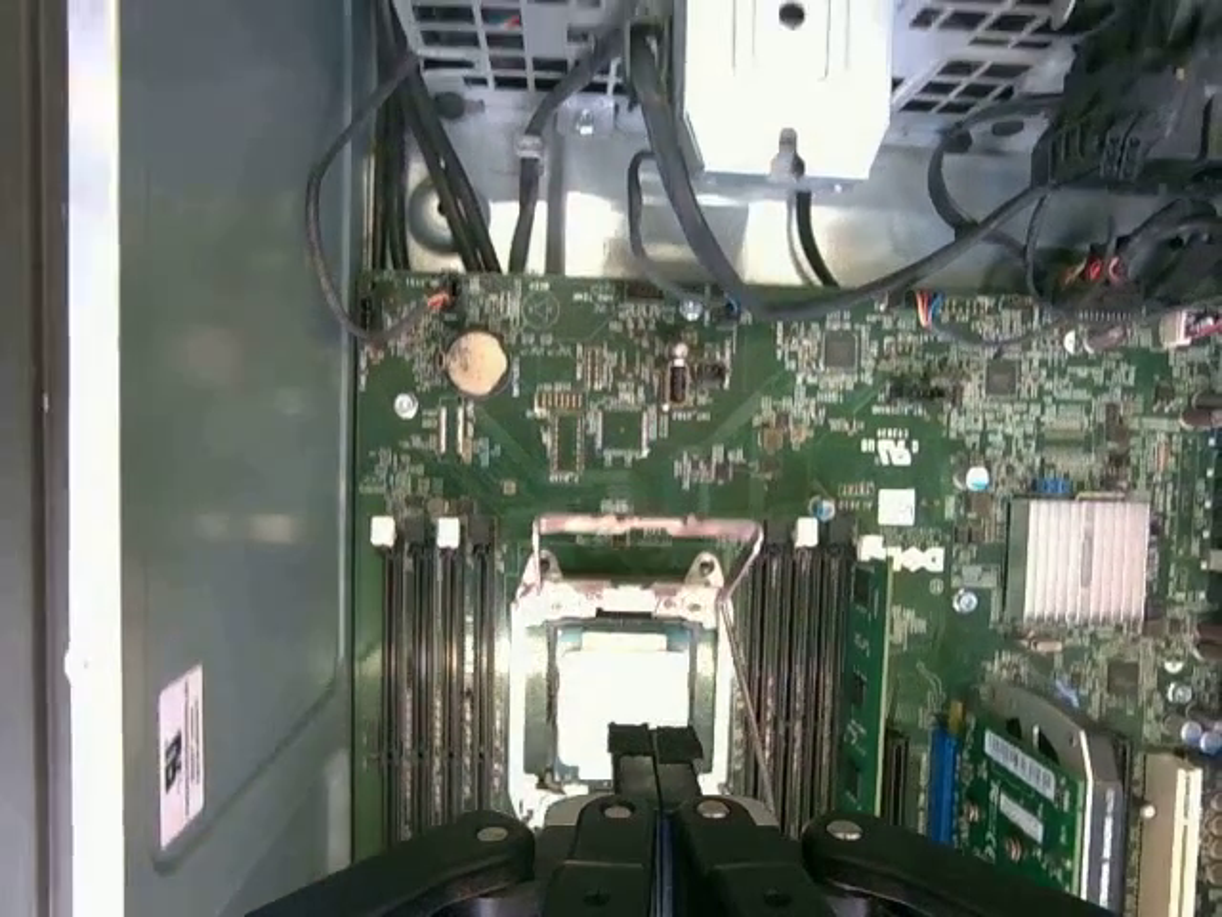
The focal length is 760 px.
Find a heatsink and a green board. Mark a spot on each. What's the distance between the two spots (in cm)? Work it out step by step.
Heatsink: pixel (1079, 553), depth: about 26.1 cm
Green board: pixel (863, 415), depth: about 26.4 cm
Gap across the image: about 8.9 cm
Depth gap = 26.4 - 26.1 = 0.3 cm
Straight-line distance = sqrt(gap across the image^2 + depth gap^2) = sqrt(8.9^2 + 0.3^2) = 8.9 cm
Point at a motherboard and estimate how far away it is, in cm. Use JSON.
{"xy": [884, 553], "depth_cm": 24.6}
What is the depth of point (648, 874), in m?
0.09
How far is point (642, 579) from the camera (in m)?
0.26
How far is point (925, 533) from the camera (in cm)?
26.8
